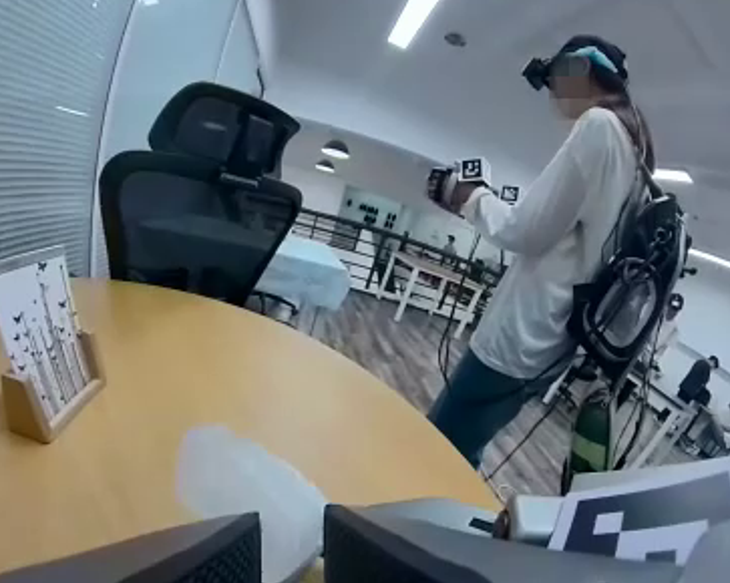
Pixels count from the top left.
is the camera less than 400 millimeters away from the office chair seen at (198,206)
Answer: no
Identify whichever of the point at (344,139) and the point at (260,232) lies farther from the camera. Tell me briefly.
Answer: The point at (344,139), I'd say.
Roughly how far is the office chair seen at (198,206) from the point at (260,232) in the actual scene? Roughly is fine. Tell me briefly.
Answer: About 195 millimeters apart.
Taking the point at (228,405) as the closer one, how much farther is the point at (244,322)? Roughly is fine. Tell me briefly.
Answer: 230 millimeters, approximately.
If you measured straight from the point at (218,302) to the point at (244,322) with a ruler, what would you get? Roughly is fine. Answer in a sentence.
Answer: The distance is about 103 millimeters.
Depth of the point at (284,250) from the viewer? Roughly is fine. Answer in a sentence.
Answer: I'd estimate 1474 millimeters.
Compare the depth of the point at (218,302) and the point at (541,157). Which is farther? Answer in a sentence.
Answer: My answer is the point at (541,157).
